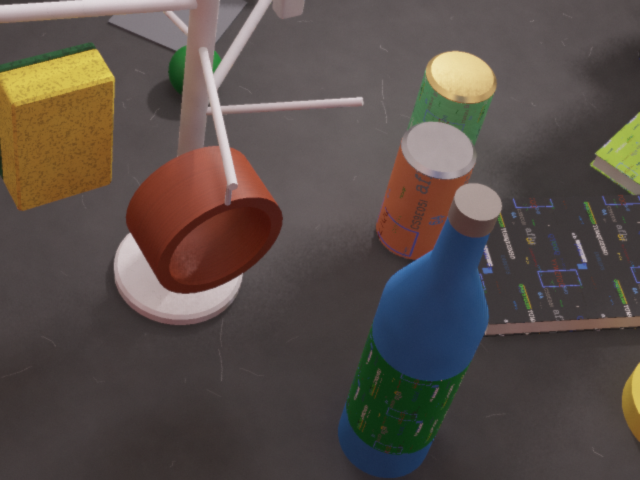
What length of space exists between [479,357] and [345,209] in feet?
0.631

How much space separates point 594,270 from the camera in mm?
1073

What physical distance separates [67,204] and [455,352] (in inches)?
16.81

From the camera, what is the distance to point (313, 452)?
3.072 ft

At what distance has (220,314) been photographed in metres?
1.004

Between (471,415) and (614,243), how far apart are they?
238 millimetres

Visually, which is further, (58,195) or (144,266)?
(144,266)

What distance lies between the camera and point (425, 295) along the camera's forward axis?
0.772 metres

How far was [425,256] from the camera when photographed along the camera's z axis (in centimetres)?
78.1

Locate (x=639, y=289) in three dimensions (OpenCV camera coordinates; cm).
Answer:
(29.2, 4.5, 106.7)

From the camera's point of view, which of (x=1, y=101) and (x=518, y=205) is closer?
(x=1, y=101)

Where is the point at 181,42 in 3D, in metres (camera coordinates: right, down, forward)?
(-0.142, -0.203, 1.199)

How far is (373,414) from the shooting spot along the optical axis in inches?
34.30

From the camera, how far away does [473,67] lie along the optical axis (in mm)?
1066

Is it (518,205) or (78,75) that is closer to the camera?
(78,75)

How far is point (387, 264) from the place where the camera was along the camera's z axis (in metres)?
1.066

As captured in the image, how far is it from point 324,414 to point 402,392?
14.3 cm
